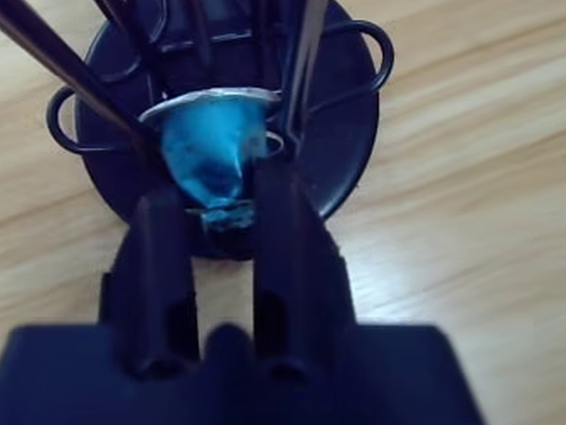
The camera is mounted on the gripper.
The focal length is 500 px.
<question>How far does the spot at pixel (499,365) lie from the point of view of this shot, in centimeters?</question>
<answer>It's 18.4 centimeters away.</answer>
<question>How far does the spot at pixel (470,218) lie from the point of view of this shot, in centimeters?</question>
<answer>It's 18.8 centimeters away.</answer>
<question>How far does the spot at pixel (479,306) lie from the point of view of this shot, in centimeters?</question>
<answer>It's 18.5 centimeters away.</answer>
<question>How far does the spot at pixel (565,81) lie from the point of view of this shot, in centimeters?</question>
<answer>It's 19.3 centimeters away.</answer>
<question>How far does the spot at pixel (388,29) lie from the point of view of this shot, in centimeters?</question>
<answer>It's 19.2 centimeters away.</answer>
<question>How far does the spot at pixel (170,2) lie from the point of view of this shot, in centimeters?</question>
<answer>It's 17.9 centimeters away.</answer>
